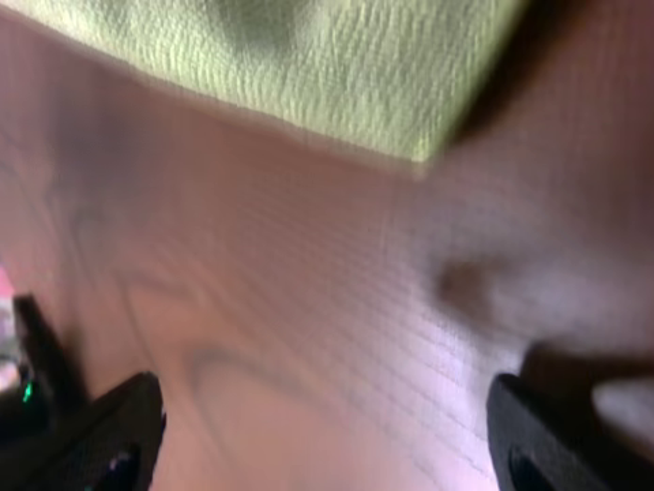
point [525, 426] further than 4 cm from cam Yes.
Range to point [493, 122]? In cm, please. 9.4 cm.
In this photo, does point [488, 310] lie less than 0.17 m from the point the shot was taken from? Yes.
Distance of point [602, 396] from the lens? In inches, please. 3.3 in.
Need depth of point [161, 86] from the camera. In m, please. 0.207 m.
